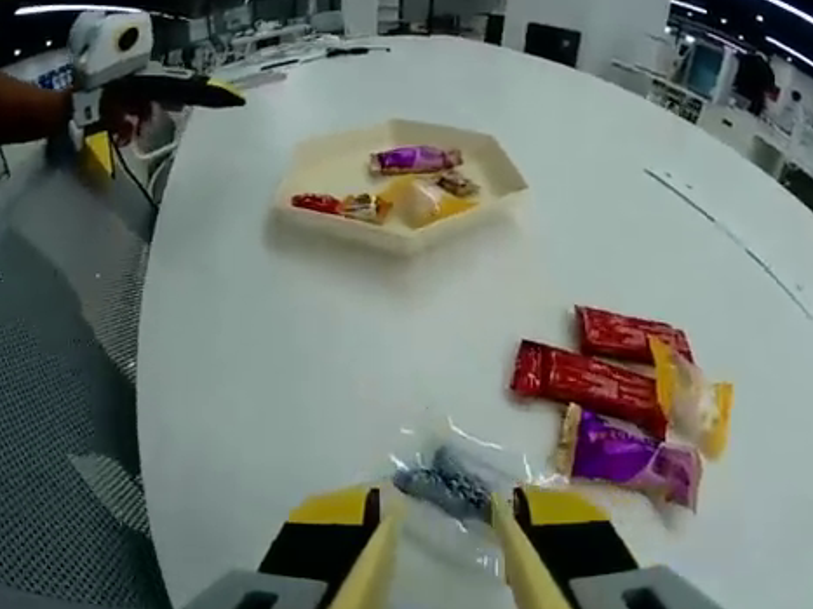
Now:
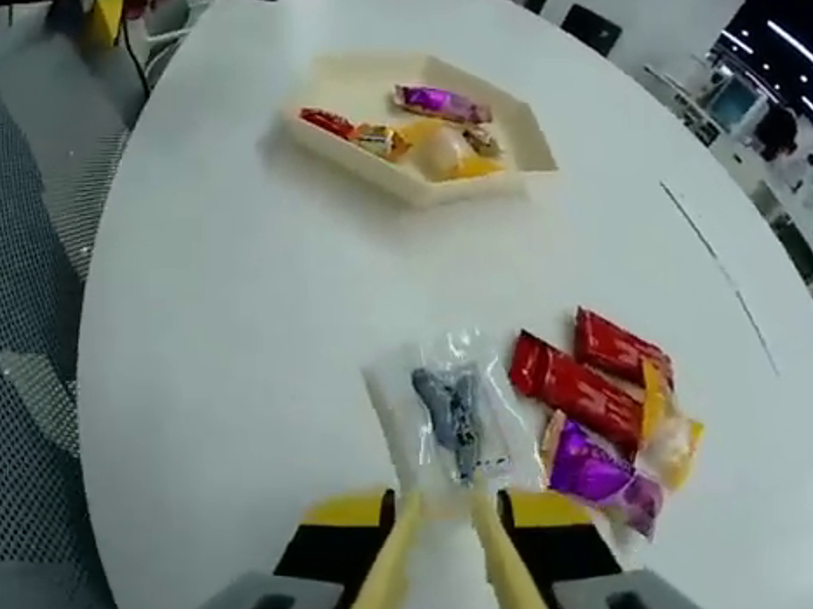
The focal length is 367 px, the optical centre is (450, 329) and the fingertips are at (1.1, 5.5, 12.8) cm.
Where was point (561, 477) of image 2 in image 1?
[584, 464]
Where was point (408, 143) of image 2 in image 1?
[389, 203]
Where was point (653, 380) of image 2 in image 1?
[663, 355]
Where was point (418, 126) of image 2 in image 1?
[395, 185]
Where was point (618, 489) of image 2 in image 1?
[645, 465]
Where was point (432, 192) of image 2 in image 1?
[417, 239]
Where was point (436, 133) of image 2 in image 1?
[411, 187]
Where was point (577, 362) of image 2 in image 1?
[583, 356]
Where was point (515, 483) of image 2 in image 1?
[532, 482]
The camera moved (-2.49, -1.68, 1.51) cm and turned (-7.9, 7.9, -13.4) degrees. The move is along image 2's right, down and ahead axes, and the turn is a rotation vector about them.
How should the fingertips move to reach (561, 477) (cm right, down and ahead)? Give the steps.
Same point in image 1: (584, 464)
Lens distortion: noticeable, but triangulation still works here
With the camera's turn undone = (584, 464) rotated by (7.9, -7.9, 13.4) degrees = (499, 425)
Shift in x = 499 - 561 = -62 px
Pixels from centre = 499 - 450 = 49 px
Depth = (focal length * move right - pixels from centre * move ahead) / shift = (367 * (-2.49) - 49 * 1.51) / (-62) = (-913.83 - 73.99) / (-62) = -987.82 / (-62) = 15.9 cm
Right of the camera ≈ 5.3 cm
Down from the camera ≈ 7.1 cm
Offset = (right, down, depth) - fingertips = (5.3, 7.1, 15.9) - (1.1, 5.5, 12.8) = (4.2, 1.6, 3.1) cm
Between the fingers? no
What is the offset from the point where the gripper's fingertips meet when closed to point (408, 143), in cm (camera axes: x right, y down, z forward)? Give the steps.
Same point in image 1: (389, 203)
Lens distortion: noticeable, but triangulation still works here
With the camera's turn undone = (389, 203) rotated by (7.9, -7.9, 13.4) degrees = (371, 121)
Shift in x = 371 - 408 = -37 px
Pixels from centre = 371 - 450 = -79 px
Depth = (focal length * move right - pixels from centre * move ahead) / shift = (367 * (-2.49) - (-79) * 1.51) / (-37) = (-913.83 - (-119.29)) / (-37) = -794.54 / (-37) = 21.5 cm
Right of the camera ≈ -2.7 cm
Down from the camera ≈ -12.1 cm
Offset = (right, down, depth) - fingertips = (-2.7, -12.1, 21.5) - (1.1, 5.5, 12.8) = (-3.8, -17.6, 8.7) cm
Between the fingers? no
